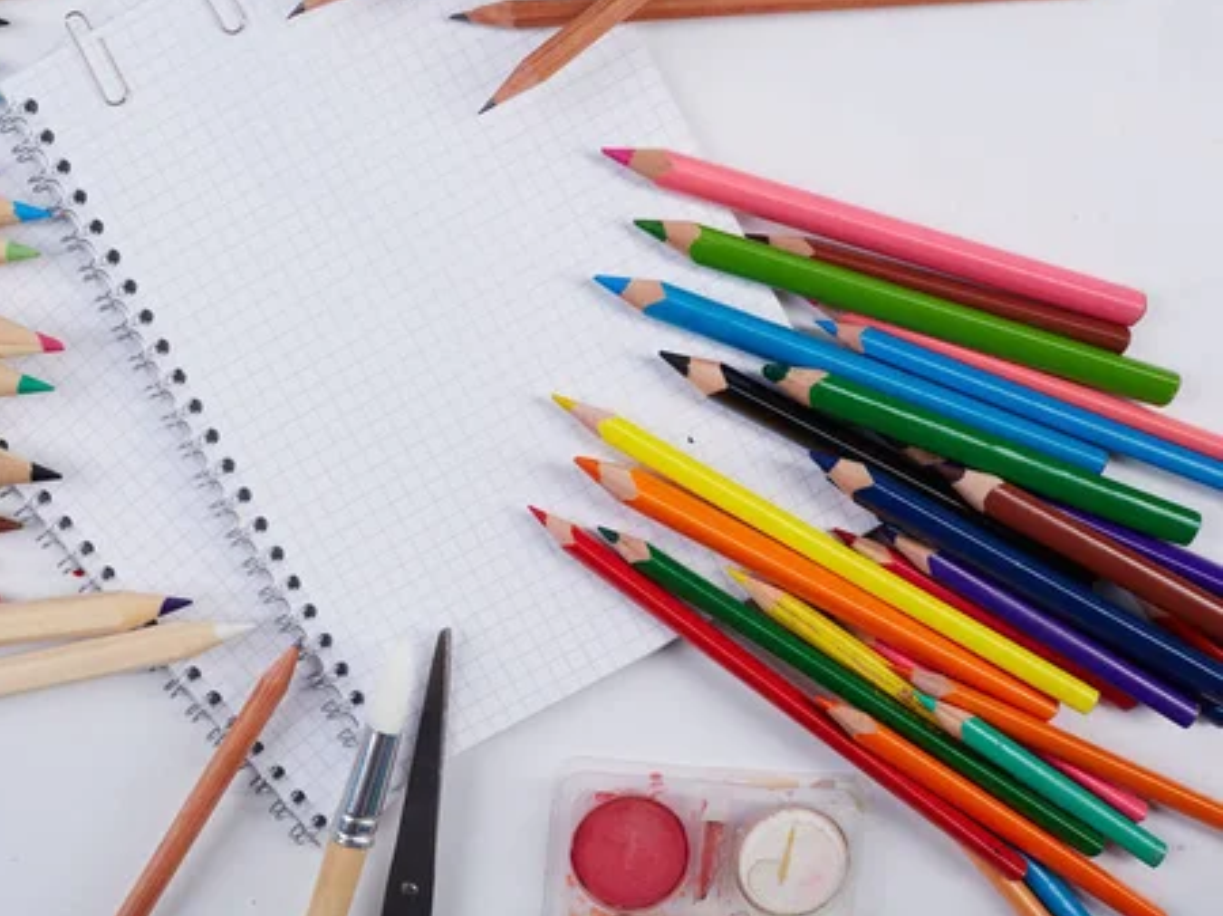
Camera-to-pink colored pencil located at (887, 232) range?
about 73 centimetres
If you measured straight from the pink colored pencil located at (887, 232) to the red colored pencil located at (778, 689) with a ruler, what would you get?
about 13 centimetres
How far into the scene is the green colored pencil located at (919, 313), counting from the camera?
about 73 centimetres
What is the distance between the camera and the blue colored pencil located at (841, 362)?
about 73 centimetres
